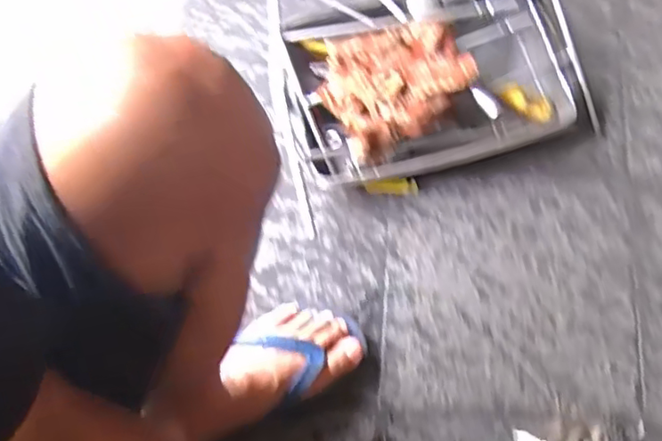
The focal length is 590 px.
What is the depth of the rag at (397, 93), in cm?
72.2
